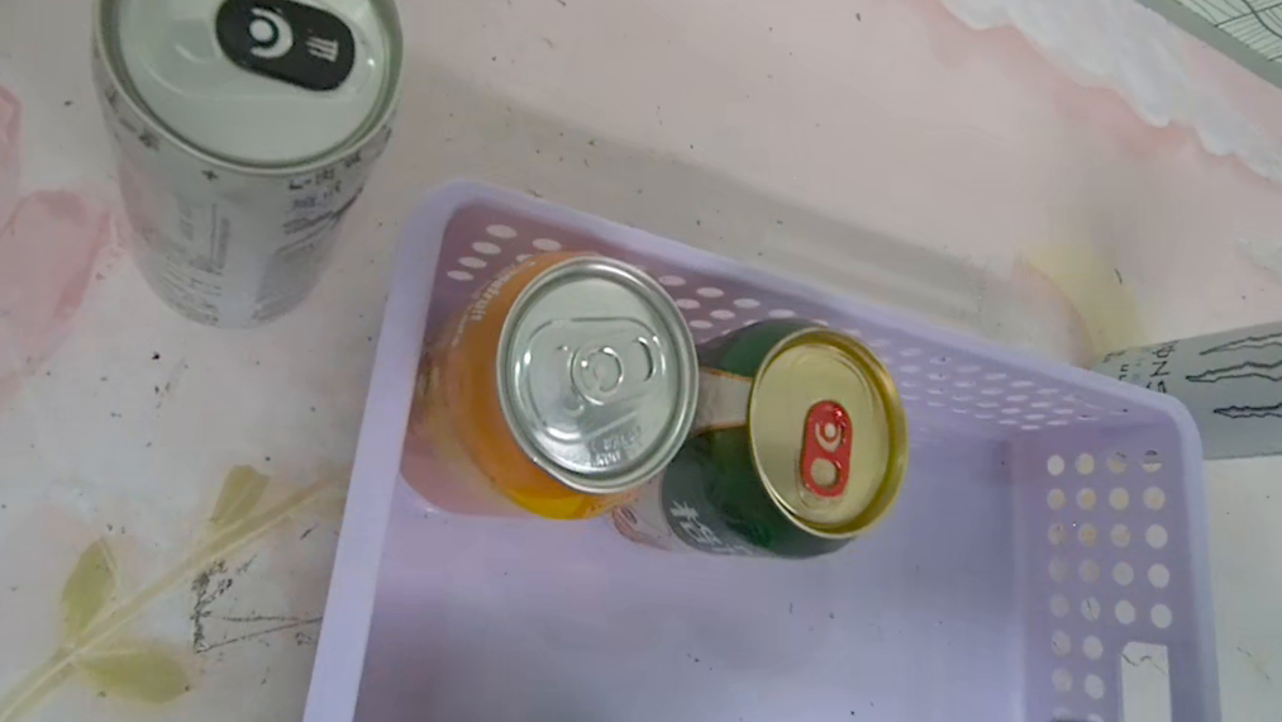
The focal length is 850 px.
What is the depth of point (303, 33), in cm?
16.5
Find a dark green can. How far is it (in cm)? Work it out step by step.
Pixel: (786, 471)
Endpoints: (729, 553), (845, 333)
Size in pixels = sqrt((845 - 729)**2 + (553 - 333)**2) = 249 px
True size ~ 6.8 cm
Distance = focal length * true size / size in pixels = 850 * 6.8 / 249 = 23.2 cm
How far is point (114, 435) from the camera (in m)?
0.261
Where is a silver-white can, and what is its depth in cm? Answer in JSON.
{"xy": [246, 55], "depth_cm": 16.0}
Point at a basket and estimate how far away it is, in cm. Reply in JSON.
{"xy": [811, 709], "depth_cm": 34.7}
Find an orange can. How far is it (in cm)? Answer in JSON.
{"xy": [558, 376], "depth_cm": 20.6}
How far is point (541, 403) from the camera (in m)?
0.203
